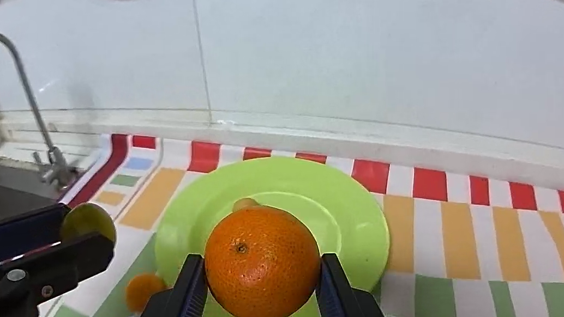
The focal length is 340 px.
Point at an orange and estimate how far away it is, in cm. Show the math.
Pixel: (261, 254)
Edge pixels: (204, 263), (319, 263)
Size in pixels = 319 − 204 = 115 px
True size ≈ 3.9 cm
Distance from the camera = focal length × true size / size in pixels = 340 × 3.9 / 115 = 11.5 cm
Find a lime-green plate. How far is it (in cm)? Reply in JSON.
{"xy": [342, 215], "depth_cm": 32.5}
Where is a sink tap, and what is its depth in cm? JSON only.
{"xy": [58, 173], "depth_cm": 42.4}
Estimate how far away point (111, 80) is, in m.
0.43
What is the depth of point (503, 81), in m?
0.30
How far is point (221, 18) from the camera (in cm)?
34.3
